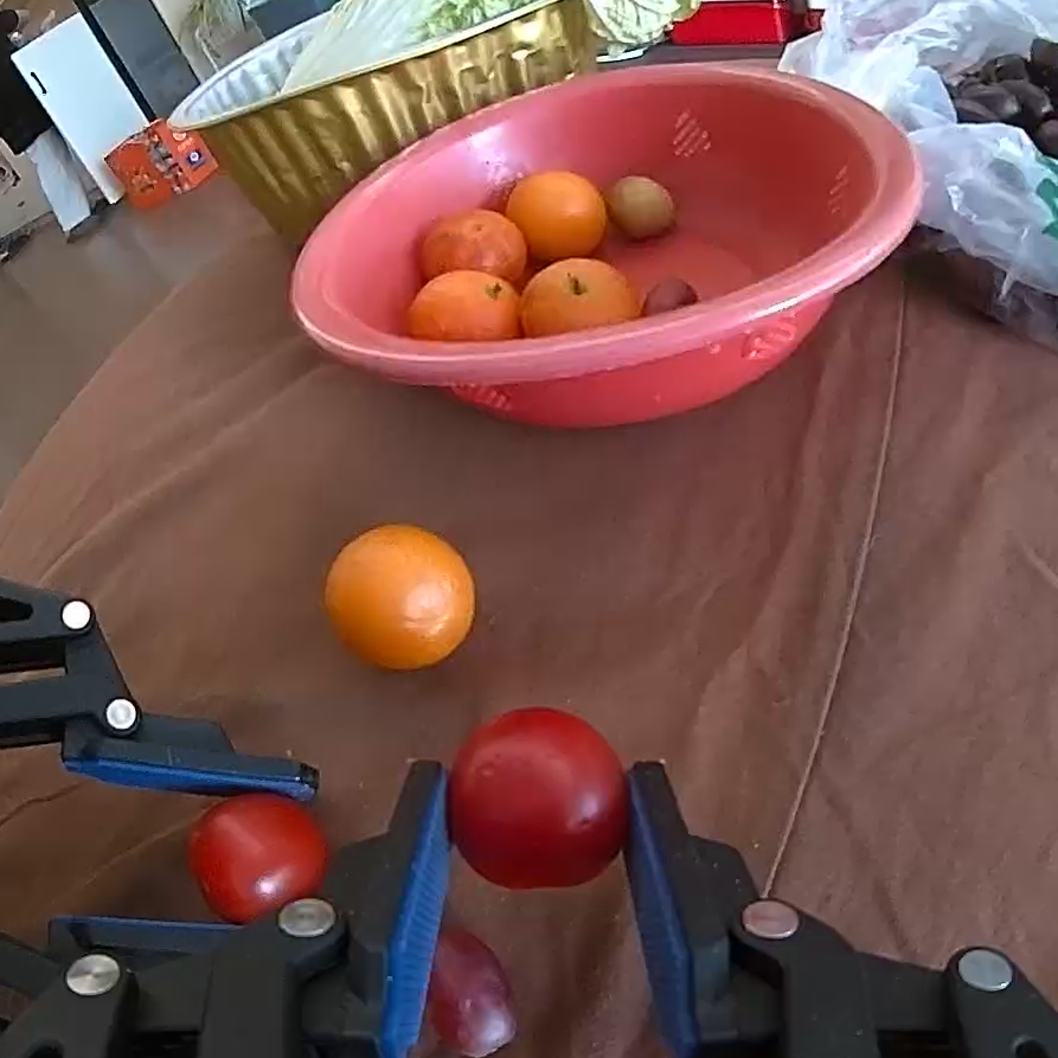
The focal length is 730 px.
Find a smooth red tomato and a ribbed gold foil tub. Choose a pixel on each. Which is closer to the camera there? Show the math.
Smooth red tomato: at (534, 795), depth ≈ 10.8 cm
Ribbed gold foil tub: at (305, 148), depth ≈ 26.2 cm
Depths: 10.8 < 26.2
Closer: smooth red tomato
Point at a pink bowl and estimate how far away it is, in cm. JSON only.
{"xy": [792, 186], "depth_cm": 21.2}
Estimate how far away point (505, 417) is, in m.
0.203
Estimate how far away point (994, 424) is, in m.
0.167
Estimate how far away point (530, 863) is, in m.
0.109
